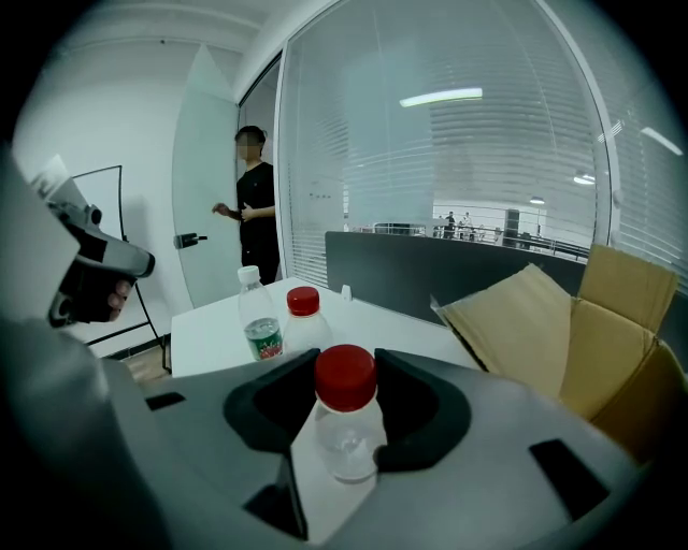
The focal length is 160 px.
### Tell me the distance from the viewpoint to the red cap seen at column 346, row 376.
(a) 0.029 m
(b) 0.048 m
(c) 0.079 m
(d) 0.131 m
c

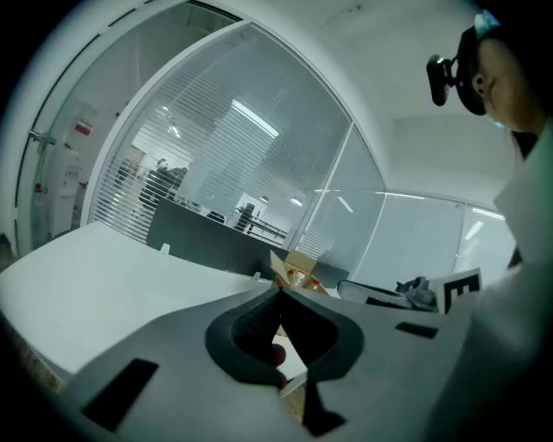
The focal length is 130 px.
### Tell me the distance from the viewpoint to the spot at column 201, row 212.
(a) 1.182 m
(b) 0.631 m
b

